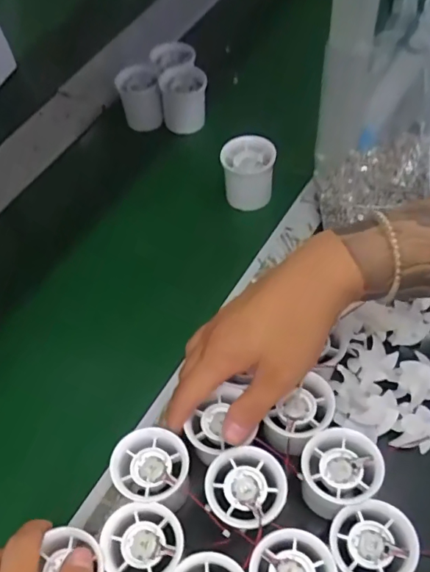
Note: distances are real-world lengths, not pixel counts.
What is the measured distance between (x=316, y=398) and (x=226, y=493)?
4.03 inches

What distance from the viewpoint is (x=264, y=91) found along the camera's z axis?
0.536m

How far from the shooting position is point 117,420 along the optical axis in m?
0.701

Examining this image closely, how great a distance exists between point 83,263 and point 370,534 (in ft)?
1.739

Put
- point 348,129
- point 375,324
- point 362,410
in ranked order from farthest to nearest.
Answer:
point 348,129
point 375,324
point 362,410

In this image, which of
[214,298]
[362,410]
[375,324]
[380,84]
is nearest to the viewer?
[362,410]

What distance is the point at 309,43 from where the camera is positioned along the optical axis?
68.6 centimetres

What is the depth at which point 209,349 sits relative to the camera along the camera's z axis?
1.132 ft

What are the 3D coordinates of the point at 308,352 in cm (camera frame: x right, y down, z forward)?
(6.1, 4.5, 32.2)

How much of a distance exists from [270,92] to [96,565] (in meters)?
0.454

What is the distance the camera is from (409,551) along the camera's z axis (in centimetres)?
30.2

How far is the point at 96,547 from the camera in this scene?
1.018 feet

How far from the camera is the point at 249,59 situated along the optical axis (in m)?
0.778

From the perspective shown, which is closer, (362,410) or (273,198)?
(362,410)

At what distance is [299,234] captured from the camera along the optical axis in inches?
21.21

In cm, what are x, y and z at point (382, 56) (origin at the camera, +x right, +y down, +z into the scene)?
(14.1, -18.6, 46.8)

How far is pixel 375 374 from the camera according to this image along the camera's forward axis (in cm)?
42.0

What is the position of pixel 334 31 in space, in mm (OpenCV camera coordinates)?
(94, -194, 443)

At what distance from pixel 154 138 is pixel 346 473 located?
1.621 feet

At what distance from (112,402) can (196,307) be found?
0.194 metres

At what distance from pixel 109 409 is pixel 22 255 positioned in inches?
9.81

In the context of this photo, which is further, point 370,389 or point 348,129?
point 348,129

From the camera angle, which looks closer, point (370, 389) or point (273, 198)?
point (370, 389)
